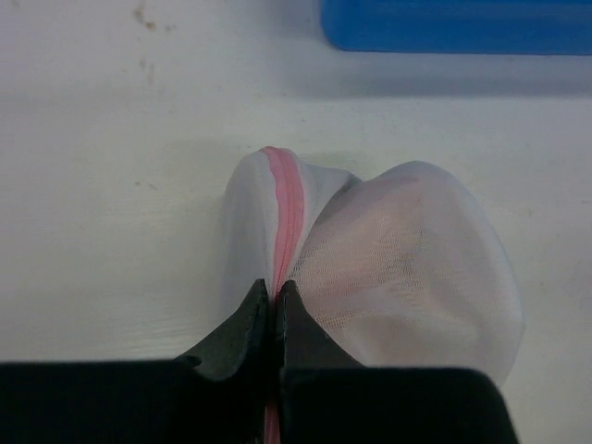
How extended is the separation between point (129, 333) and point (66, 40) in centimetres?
24.2

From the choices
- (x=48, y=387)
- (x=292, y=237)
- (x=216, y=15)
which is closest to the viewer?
(x=48, y=387)

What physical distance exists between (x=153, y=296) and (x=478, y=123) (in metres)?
0.33

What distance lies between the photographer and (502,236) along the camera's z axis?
1.105ft

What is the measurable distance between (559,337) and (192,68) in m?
0.42

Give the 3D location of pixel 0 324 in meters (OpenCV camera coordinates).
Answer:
(-0.231, 0.076, 0.273)

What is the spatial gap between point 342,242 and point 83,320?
0.22m

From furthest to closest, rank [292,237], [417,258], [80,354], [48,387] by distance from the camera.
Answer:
[80,354] > [417,258] > [292,237] > [48,387]

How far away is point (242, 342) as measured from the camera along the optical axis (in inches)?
3.27

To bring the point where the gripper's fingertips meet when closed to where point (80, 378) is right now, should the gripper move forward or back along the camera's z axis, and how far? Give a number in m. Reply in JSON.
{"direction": "back", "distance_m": 0.116}

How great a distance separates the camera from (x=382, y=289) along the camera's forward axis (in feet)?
0.69

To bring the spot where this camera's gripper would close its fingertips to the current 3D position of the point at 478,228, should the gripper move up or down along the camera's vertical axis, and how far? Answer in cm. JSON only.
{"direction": "up", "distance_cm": 2.2}

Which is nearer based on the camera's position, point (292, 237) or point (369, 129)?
point (292, 237)

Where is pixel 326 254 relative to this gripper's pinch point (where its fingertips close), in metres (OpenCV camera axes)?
(0.021, -0.008, 0.051)

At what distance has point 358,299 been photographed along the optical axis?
0.21 m

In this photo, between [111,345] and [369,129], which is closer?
[111,345]

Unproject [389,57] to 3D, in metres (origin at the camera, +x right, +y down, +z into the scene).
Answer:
(0.080, -0.153, 0.327)

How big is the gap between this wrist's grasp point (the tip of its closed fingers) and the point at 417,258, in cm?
10.0

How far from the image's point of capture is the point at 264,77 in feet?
1.02

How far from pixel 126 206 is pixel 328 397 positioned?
29.7 cm

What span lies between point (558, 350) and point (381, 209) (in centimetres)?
27.0

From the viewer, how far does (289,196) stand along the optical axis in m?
0.17

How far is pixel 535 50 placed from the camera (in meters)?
0.33

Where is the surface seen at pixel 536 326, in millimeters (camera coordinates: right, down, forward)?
(222, 97, 339)

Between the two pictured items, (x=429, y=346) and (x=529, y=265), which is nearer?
(x=429, y=346)

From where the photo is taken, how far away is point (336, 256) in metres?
0.20

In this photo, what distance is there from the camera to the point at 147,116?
29.5cm
